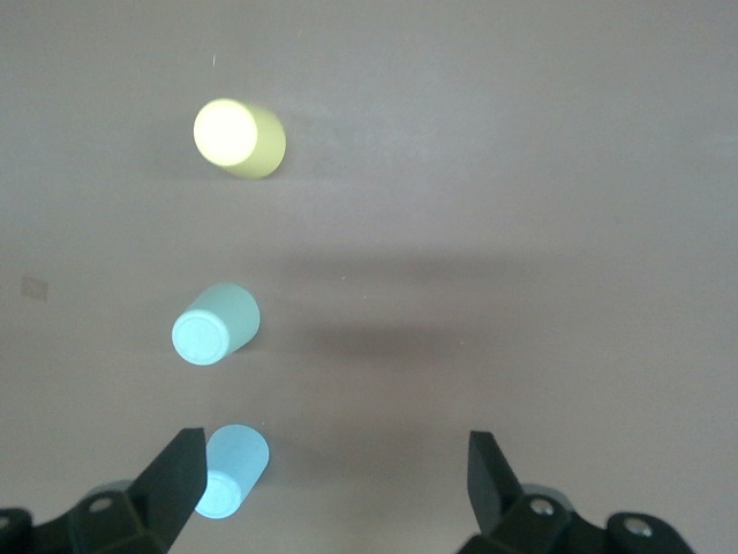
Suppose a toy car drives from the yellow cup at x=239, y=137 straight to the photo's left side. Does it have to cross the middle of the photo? No
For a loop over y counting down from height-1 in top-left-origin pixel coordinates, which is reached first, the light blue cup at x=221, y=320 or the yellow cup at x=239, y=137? The light blue cup
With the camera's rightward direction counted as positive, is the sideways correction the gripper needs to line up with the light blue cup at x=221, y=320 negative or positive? Negative
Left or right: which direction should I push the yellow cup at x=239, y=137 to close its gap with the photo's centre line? Right
